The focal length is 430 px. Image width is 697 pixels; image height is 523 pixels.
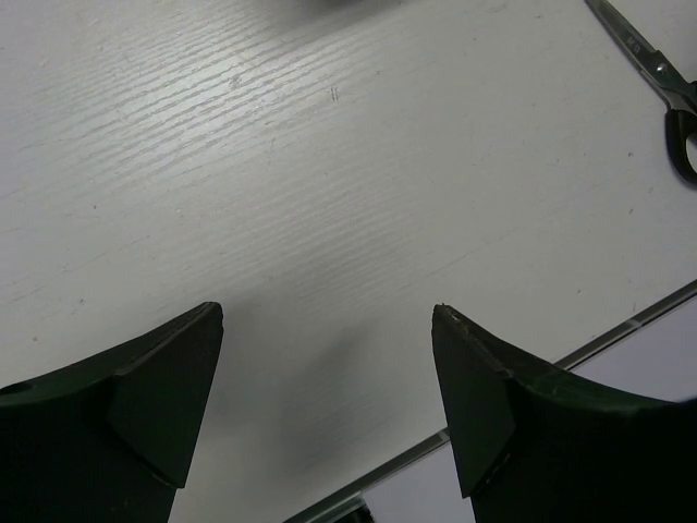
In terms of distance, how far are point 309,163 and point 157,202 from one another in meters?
0.077

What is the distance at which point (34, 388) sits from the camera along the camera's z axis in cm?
7.6

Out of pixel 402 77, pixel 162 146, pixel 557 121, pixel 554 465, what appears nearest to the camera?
pixel 554 465

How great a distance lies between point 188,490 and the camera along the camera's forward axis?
23.1 cm

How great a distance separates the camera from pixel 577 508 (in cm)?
6.3

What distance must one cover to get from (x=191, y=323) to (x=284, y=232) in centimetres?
10.5

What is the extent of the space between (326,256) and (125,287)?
10.0cm

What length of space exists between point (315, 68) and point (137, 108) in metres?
0.087

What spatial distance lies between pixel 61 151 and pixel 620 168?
0.307 metres

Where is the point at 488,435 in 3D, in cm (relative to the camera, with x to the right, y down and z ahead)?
(3.2, 3.7, 9.2)

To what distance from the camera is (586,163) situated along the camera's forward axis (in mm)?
255

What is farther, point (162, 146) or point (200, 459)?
point (200, 459)

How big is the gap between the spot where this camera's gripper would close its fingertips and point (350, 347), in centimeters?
9.4

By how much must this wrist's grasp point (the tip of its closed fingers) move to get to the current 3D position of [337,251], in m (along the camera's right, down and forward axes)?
(0.004, -0.025, 0.079)

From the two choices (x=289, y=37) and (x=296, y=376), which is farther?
(x=296, y=376)

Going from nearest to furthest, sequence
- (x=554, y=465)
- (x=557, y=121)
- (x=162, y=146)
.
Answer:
(x=554, y=465), (x=162, y=146), (x=557, y=121)

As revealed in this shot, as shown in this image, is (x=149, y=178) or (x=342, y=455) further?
(x=342, y=455)

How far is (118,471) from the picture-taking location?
3.28 inches

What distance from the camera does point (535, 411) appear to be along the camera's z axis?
69 mm

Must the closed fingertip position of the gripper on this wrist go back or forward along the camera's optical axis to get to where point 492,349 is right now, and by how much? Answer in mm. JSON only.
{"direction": "back", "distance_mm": 49}

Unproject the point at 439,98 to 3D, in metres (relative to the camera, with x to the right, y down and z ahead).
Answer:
(0.053, -0.090, 0.228)

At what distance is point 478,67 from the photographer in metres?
0.230

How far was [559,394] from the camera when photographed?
7.1 cm

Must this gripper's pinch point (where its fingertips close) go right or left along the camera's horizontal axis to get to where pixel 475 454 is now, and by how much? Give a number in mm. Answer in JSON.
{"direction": "right", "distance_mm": 37}

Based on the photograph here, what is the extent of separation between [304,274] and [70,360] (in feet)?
0.401

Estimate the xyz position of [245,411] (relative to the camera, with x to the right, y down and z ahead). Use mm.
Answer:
(-51, 79, 231)

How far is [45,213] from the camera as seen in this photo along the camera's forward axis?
195 mm
